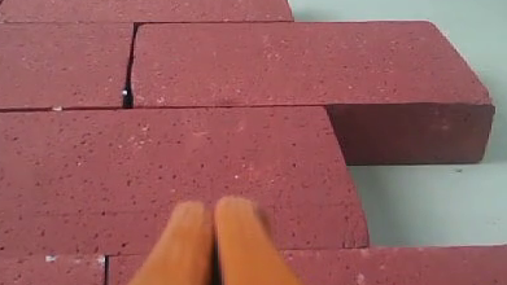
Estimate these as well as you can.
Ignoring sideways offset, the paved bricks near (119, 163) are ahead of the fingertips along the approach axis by 21 centimetres.
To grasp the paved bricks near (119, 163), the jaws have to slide left.
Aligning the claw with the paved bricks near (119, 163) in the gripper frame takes 5 centimetres to the left and 9 centimetres down.
